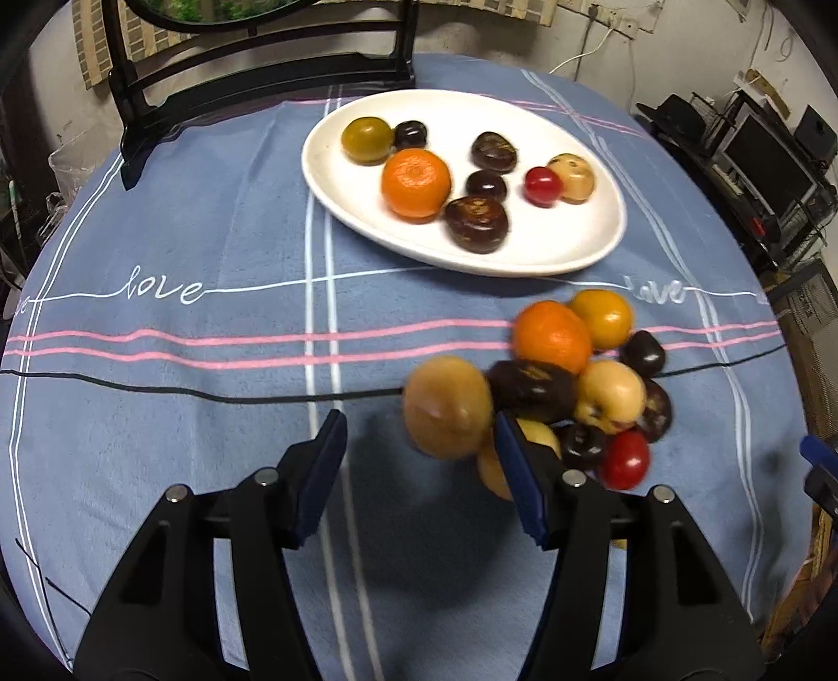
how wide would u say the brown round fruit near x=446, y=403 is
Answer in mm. It measures about 37 millimetres.
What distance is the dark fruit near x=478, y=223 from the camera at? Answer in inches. About 7.1 inches.
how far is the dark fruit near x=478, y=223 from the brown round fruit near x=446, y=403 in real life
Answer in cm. approx 11.1 centimetres
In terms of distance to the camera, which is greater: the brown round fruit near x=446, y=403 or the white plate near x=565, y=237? That's the white plate.
